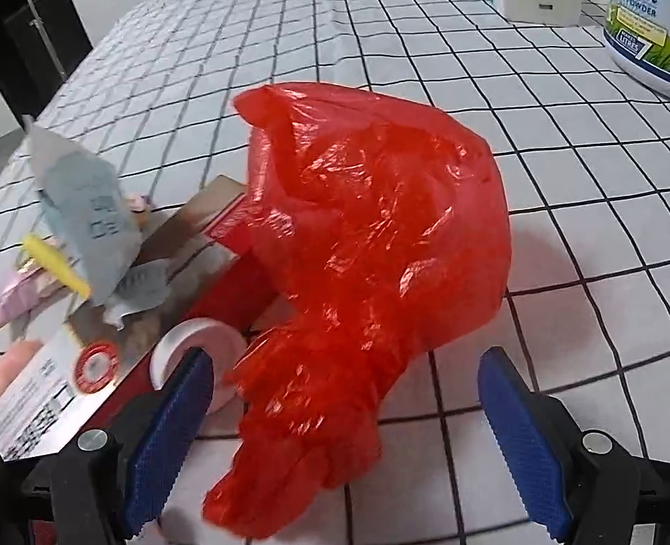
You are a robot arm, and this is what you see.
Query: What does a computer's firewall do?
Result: It monitors network traffic and blocks connections that its rules don't allow.
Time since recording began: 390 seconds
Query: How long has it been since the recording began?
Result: 390 seconds
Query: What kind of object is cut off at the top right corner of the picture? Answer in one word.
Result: Container
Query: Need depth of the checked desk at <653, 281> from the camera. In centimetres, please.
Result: approx. 16.1cm
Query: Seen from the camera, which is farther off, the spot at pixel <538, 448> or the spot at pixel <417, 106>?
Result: the spot at pixel <417, 106>
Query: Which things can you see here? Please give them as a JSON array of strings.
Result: ["red plastic bag", "cardboard box", "white round ring or cap", "pale crumpled packet", "pink packet", "yellow stick-like item", "container with a green and blue label", "checked tablecloth", "gripper fingers"]
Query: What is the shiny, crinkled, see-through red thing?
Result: A plastic bag
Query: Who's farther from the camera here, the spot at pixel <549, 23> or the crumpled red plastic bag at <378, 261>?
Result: the spot at pixel <549, 23>
